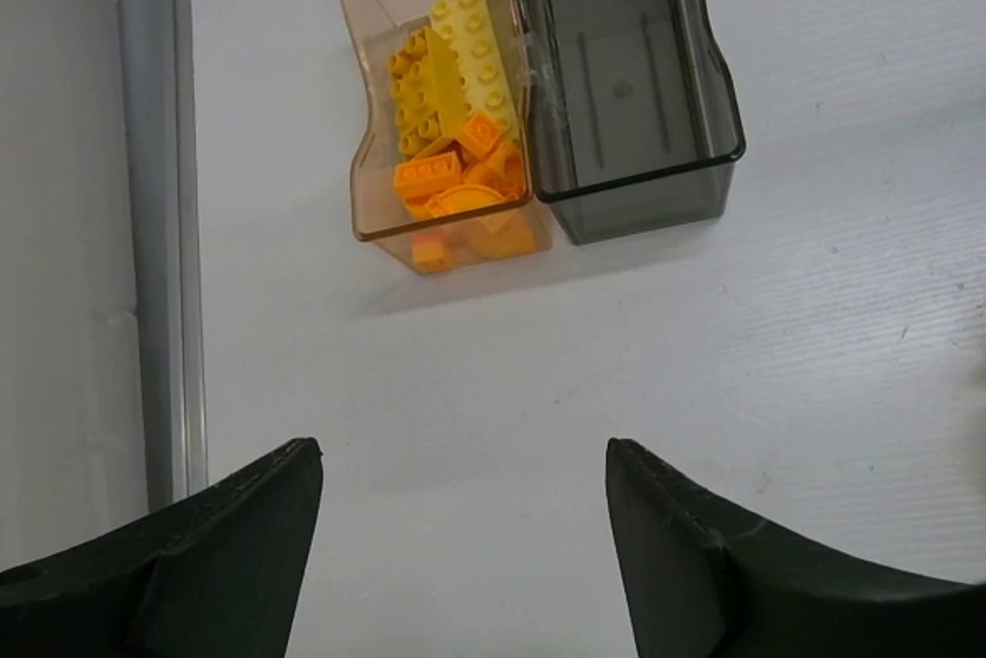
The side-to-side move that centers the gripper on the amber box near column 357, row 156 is 5.0 cm left.
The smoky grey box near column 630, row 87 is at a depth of 32.3 cm.
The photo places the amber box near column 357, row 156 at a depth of 29.2 cm.
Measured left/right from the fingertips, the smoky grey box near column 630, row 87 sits 7.9 cm right.
